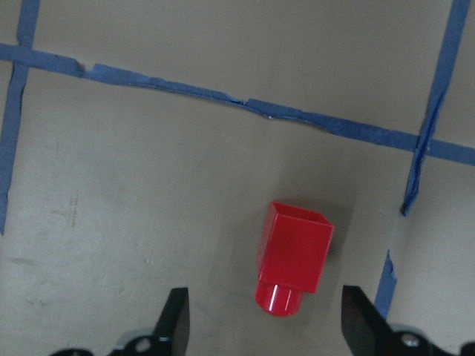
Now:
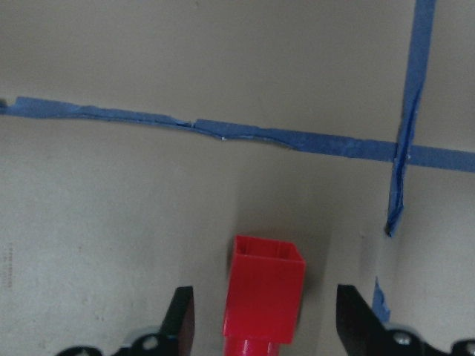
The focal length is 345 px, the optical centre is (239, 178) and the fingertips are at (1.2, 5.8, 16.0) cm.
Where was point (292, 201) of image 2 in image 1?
[323, 176]
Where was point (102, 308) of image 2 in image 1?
[150, 253]
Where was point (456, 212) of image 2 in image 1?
[463, 200]
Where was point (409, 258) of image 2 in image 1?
[418, 236]
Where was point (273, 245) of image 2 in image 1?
[305, 211]
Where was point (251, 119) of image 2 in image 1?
[296, 103]
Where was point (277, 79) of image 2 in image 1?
[322, 71]
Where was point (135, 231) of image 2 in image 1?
[185, 189]
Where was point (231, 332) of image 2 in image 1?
[265, 277]
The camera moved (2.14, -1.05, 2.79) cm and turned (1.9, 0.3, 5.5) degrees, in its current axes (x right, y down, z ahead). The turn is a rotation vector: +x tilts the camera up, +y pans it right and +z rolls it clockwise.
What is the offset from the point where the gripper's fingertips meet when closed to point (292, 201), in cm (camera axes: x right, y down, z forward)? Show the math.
Match in image 1: (323, 176)
Lens distortion: small
Corrected for the turn = (323, 176) rotated by (-1.9, -0.3, -5.5) degrees = (321, 179)
Disparity in x = 321 - 292 = 29 px
Pixels from centre = 321 - 239 = 82 px
Depth = (focal length * move right - pixels from centre * move ahead) / disparity = (345 * 2.14 - 82 * 2.79) / 29 = (738.3 - 228.78) / 29 = 509.52 / 29 = 17.6 cm
Right of the camera = (x - centre x) * depth / focal length = (292 - 239) * 17.6 / 345 = 2.7 cm
Down from the camera = (y - centre y) * depth / focal length = (201 - 178) * 17.6 / 345 = 1.2 cm
From the fingertips = (right, down, depth) - fingertips = (2.7, 1.2, 17.6) - (1.2, 5.8, 16.0) = (1.5, -4.6, 1.6) cm
Would the fingertips close on that exact spot? no
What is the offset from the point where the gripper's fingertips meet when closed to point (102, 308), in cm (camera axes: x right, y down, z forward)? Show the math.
Match in image 1: (150, 253)
Lens distortion: small
Corrected for the turn = (150, 253) rotated by (-1.9, -0.3, -5.5) degrees = (156, 274)
Disparity in x = 156 - 102 = 54 px
Pixels from centre = 156 - 239 = -83 px
Depth = (focal length * move right - pixels from centre * move ahead) / disparity = (345 * 2.14 - (-83) * 2.79) / 54 = (738.3 - (-231.57)) / 54 = 969.87 / 54 = 18.0 cm
Right of the camera = (x - centre x) * depth / focal length = (102 - 239) * 18.0 / 345 = -7.1 cm
Down from the camera = (y - centre y) * depth / focal length = (308 - 178) * 18.0 / 345 = 6.8 cm
From the fingertips = (right, down, depth) - fingertips = (-7.1, 6.8, 18.0) - (1.2, 5.8, 16.0) = (-8.3, 1.0, 2.0) cm
Would the fingertips close on that exact spot? no
